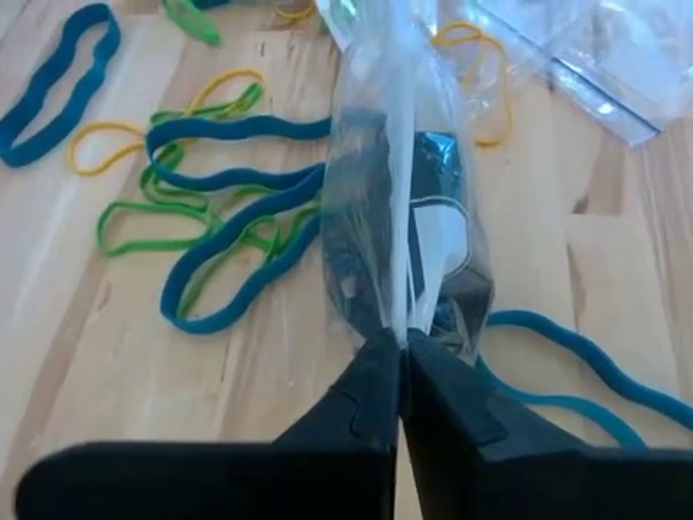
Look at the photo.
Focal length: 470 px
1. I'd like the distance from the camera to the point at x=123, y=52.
about 36.9 centimeters
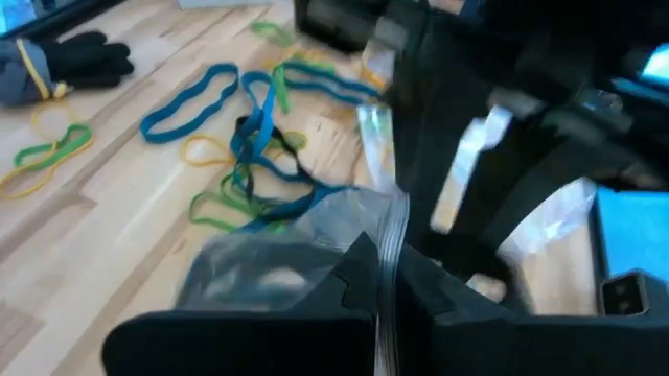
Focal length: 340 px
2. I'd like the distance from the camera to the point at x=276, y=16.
about 56.6 centimeters
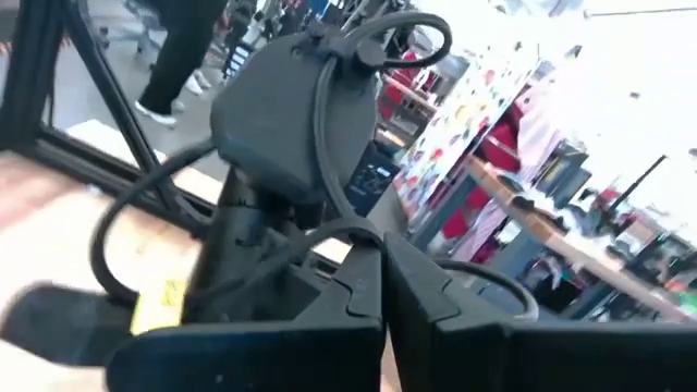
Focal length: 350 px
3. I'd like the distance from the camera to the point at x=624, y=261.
about 124.7 centimeters
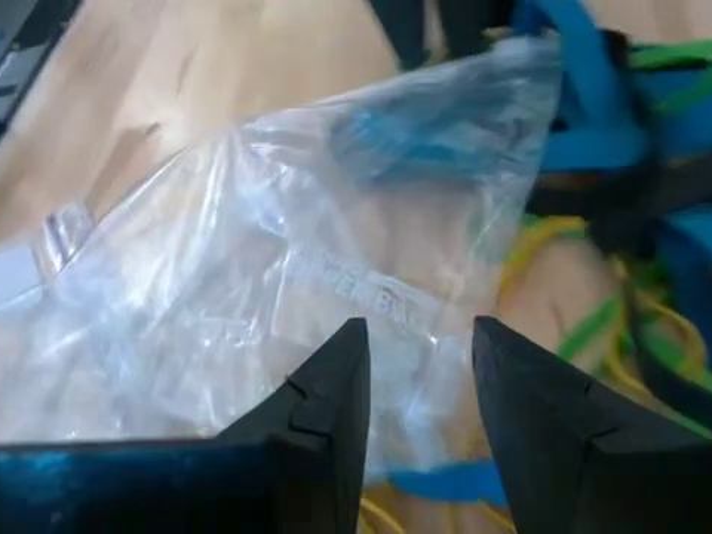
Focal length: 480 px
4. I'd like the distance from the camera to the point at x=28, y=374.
about 22.5 centimeters
